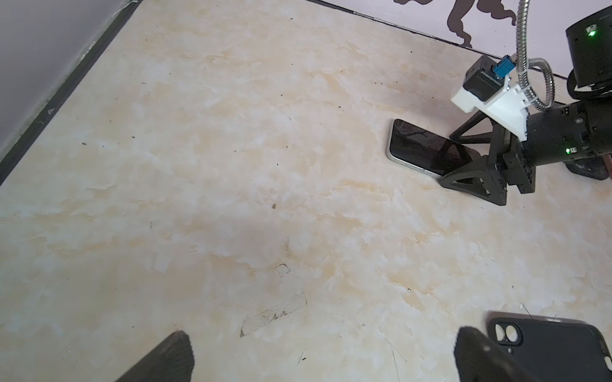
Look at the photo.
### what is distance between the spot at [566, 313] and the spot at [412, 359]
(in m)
approx 0.216 metres

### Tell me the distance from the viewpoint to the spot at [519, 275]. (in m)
0.337 metres from the camera.

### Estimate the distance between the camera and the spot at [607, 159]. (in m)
Approximately 0.459 metres.

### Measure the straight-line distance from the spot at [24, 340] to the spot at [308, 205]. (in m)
Estimated: 0.268 metres.

